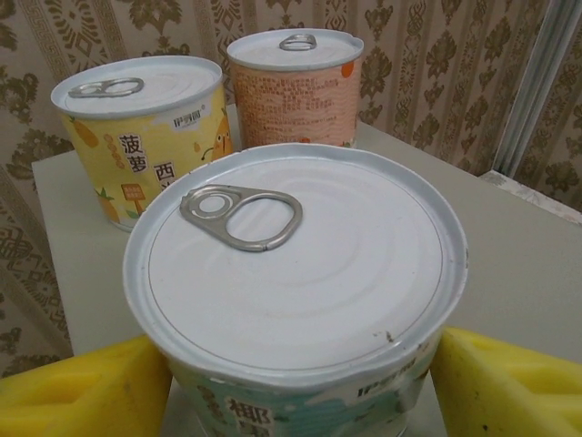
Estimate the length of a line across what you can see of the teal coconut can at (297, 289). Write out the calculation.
True size ≈ 6.5 cm
Edge pixels: (125, 289), (463, 289)
Apparent size = 463 - 125 = 338 px
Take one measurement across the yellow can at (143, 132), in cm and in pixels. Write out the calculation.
True size ≈ 7.0 cm
Edge pixels: (82, 162), (224, 95)
Apparent size = √((224 - 82)² + (162 - 95)²) = 157 px
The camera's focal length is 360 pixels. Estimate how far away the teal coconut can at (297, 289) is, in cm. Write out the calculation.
Depth = focal length × true size / apparent size = 360 × 6.5 / 338 = 6.9 cm
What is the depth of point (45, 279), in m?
0.41
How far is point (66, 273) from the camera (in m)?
0.16
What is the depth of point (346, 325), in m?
0.06
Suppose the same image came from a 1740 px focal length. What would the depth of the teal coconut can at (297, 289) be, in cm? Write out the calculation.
Depth = focal length × true size / apparent size = 1740 × 6.5 / 338 = 33.5 cm
